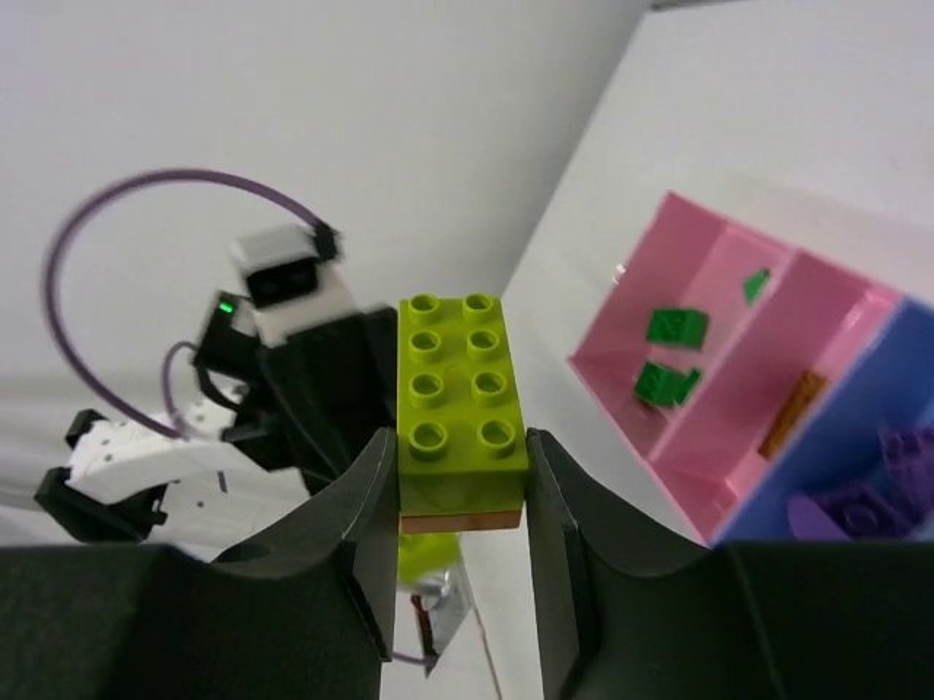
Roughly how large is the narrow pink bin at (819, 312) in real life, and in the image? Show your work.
Physical span ≈ 18.9 cm
Edges: (629, 444), (787, 245)
Span in pixels = sqrt((787 - 629)^2 + (444 - 245)^2) = 254 px
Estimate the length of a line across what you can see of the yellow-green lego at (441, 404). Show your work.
Physical span ≈ 3.1 cm
Edges: (398, 406), (519, 402)
Span in pixels = sqrt((519 - 398)^2 + (406 - 402)^2) = 121 px
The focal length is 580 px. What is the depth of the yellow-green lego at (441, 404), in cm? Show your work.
Distance = focal length * physical span / span in pixels = 580 * 3.1 / 121 = 14.9 cm
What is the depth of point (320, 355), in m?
0.319
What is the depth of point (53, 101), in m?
0.719
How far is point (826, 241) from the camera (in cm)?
39.8
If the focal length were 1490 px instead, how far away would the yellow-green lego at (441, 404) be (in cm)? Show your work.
Distance = focal length * physical span / span in pixels = 1490 * 3.1 / 121 = 38.2 cm
